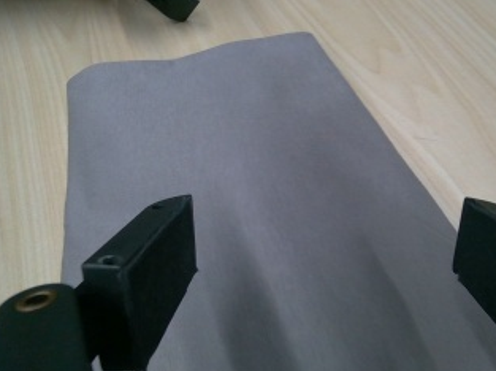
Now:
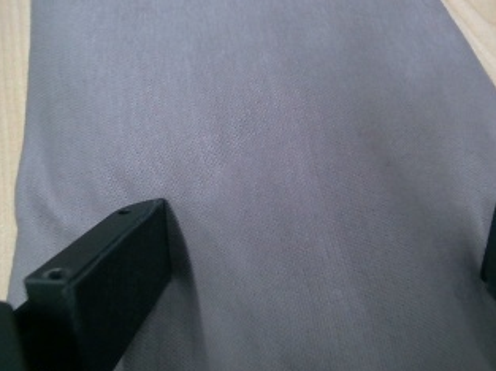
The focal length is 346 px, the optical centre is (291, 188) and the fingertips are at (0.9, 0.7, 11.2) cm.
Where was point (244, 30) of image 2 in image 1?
[205, 97]
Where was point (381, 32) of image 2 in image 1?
[292, 88]
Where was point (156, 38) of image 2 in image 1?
[151, 106]
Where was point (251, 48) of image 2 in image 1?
[208, 106]
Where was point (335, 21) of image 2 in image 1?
[260, 85]
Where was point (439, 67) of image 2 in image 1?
[330, 105]
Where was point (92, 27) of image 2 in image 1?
[111, 104]
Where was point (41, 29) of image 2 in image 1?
[79, 110]
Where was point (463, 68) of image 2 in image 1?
[346, 105]
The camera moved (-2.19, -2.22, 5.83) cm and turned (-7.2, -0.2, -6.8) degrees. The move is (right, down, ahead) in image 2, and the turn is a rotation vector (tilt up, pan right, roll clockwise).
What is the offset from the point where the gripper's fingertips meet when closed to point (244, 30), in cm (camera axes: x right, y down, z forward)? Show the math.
Same point in image 1: (205, 97)
Lens distortion: small
With the camera's turn undone = (205, 97) rotated by (7.2, 0.2, 6.8) degrees = (217, 39)
Disparity in x = 217 - 244 = -27 px
Pixels from centre = 217 - 291 = -74 px
Depth = (focal length · move right - pixels from centre · move ahead) / disparity = (346 · (-2.19) - (-74) · 5.83) / (-27) = (-757.74 - (-431.42)) / (-27) = -326.32 / (-27) = 12.1 cm
Right of the camera = (x - centre x) · depth / focal length = (244 - 291) · 12.1 / 346 = -1.6 cm
Down from the camera = (y - centre y) · depth / focal length = (30 - 188) · 12.1 / 346 = -5.5 cm
From the fingertips = (right, down, depth) - fingertips = (-1.6, -5.5, 12.1) - (0.9, 0.7, 11.2) = (-2.5, -6.2, 0.9) cm
Between the fingers? no
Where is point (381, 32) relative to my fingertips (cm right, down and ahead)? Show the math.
Same point in image 1: (292, 88)
Lens distortion: small
With the camera's turn undone = (292, 88) rotated by (7.2, 0.2, 6.8) degrees = (308, 40)
Disparity in x = 308 - 381 = -73 px
Pixels from centre = 308 - 291 = 17 px
Depth = (focal length · move right - pixels from centre · move ahead) / disparity = (346 · (-2.19) - 17 · 5.83) / (-73) = (-757.74 - 99.11) / (-73) = -856.85 / (-73) = 11.7 cm
Right of the camera = (x - centre x) · depth / focal length = (381 - 291) · 11.7 / 346 = 3.0 cm
Down from the camera = (y - centre y) · depth / focal length = (32 - 188) · 11.7 / 346 = -5.3 cm
From the fingertips = (right, down, depth) - fingertips = (3.0, -5.3, 11.7) - (0.9, 0.7, 11.2) = (2.1, -6.0, 0.5) cm
Between the fingers? no
